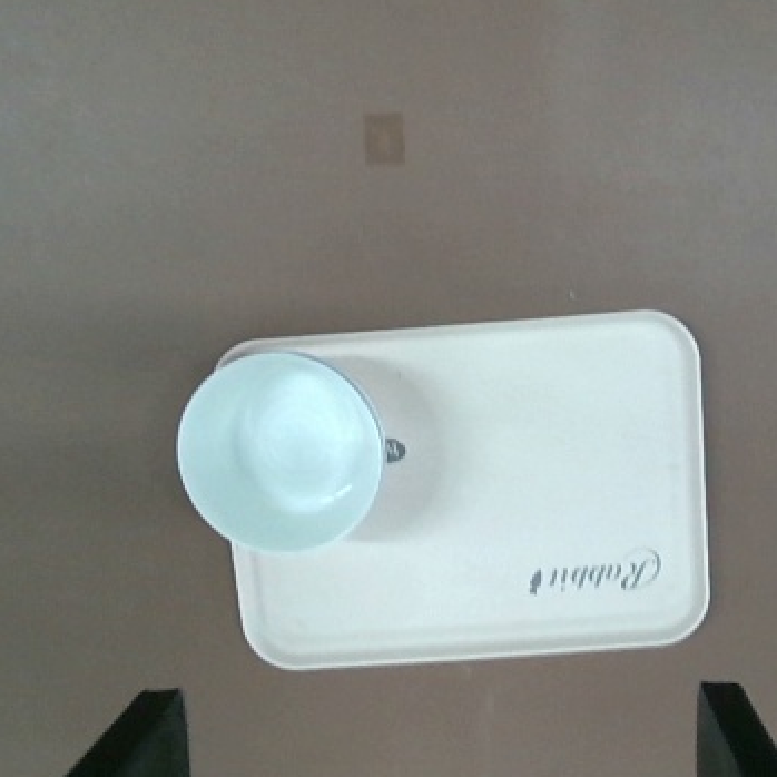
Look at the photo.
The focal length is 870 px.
In this image, the pale cup sits on the gripper's left.
Along the camera's viewing axis, the pale cup is 21 inches out.
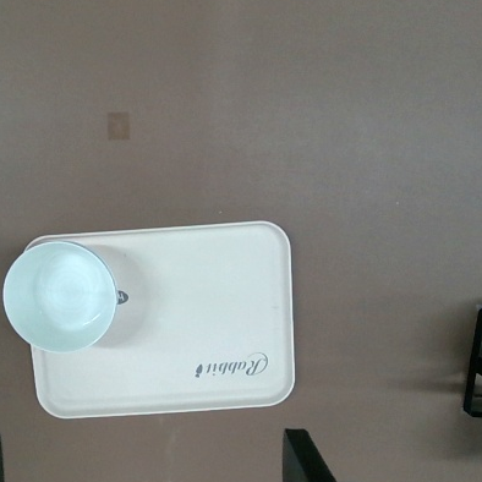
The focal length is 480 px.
In this image, the tray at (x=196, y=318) sits on the gripper's right.
Along the camera's viewing axis, the tray is 22 inches out.
